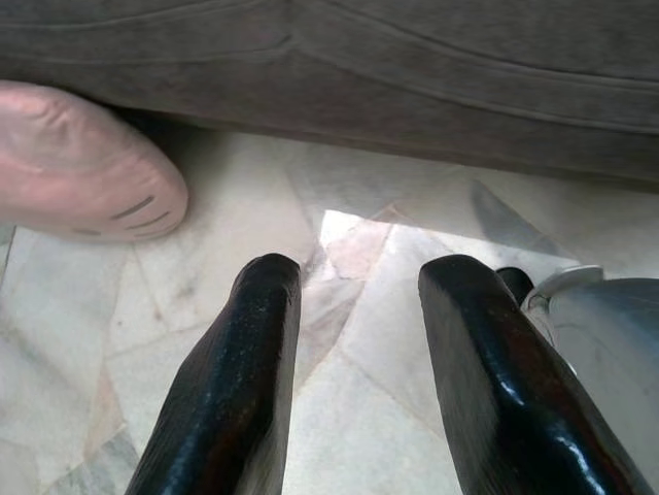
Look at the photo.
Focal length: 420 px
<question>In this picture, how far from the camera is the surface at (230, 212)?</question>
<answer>around 29 inches</answer>
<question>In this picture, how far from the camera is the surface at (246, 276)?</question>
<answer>around 3 inches</answer>
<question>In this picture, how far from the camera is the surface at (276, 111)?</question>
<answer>around 16 inches</answer>
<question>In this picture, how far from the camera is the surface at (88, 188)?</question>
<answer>around 20 inches</answer>
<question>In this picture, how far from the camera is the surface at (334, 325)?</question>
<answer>around 26 inches</answer>
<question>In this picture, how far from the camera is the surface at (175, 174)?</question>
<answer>around 24 inches</answer>
